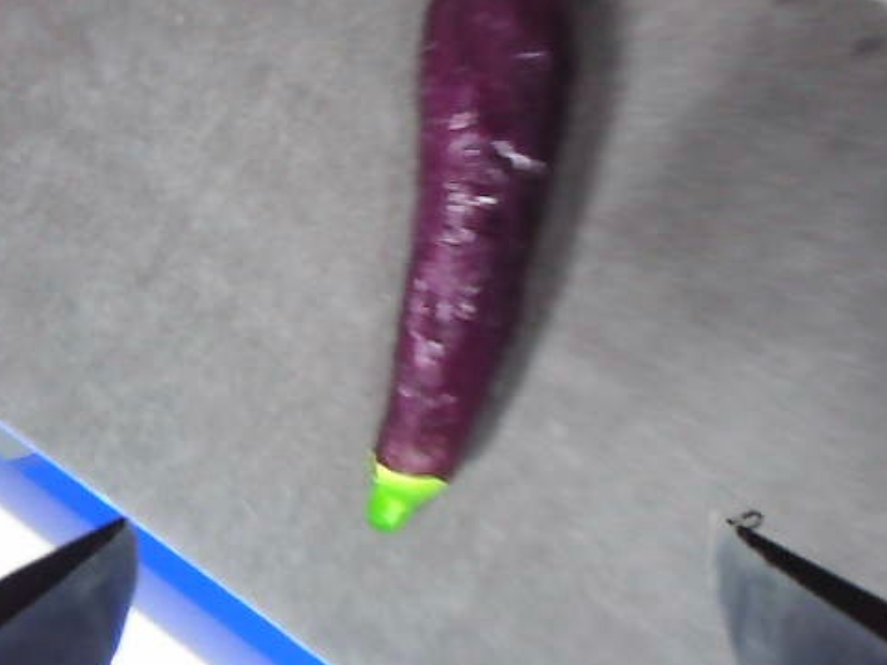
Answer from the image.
Relative to my fingers, the eggplant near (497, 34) is on my right.
Only counting the approach direction, the eggplant is forward of the fingertip plane by 4.5 in.
To line the gripper up with the eggplant in its own frame, it must move 3.0 in up.
